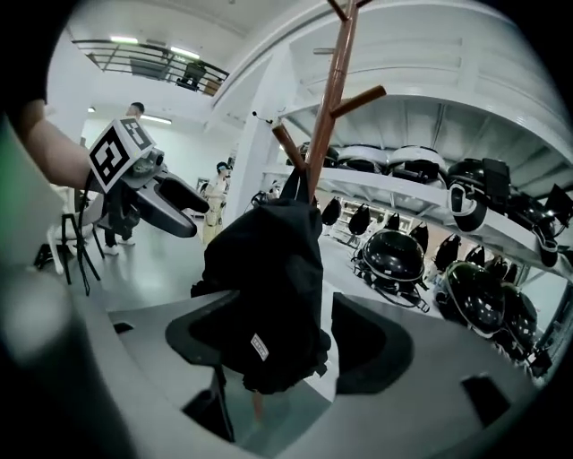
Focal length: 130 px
Given the spot at <192, 159> and the spot at <315, 173>, return the one closer to the camera.
Answer: The spot at <315, 173>
Can you tell how far the spot at <188, 175> is from the camera? A rough figure will do.
Answer: About 3424mm
Pick the nearer of the spot at <392, 285> and the spot at <207, 116>.
Answer: The spot at <392, 285>
